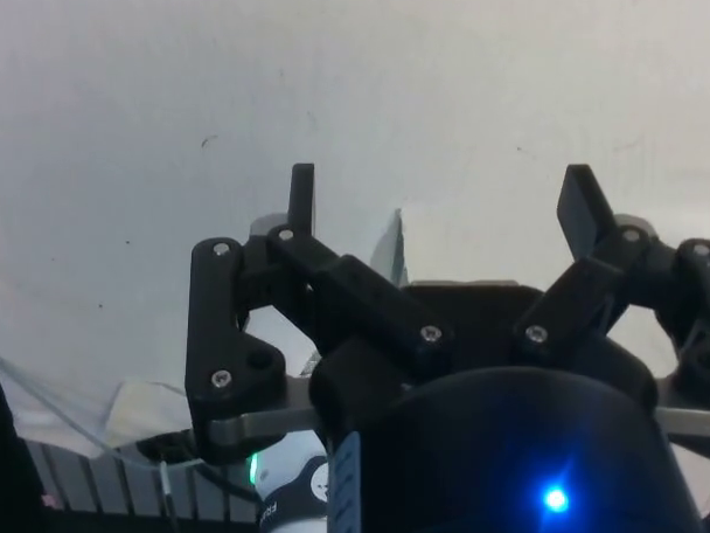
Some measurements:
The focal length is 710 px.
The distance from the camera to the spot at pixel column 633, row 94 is 0.484 m.
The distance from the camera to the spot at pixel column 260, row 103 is 0.497 m.
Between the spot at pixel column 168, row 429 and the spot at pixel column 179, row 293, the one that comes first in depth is the spot at pixel column 179, row 293.
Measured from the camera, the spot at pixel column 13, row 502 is 0.841 m away.
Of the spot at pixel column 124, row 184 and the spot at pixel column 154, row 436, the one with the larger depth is the spot at pixel column 154, row 436.
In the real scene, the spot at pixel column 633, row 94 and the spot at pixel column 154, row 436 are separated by 0.570 m, point to point.
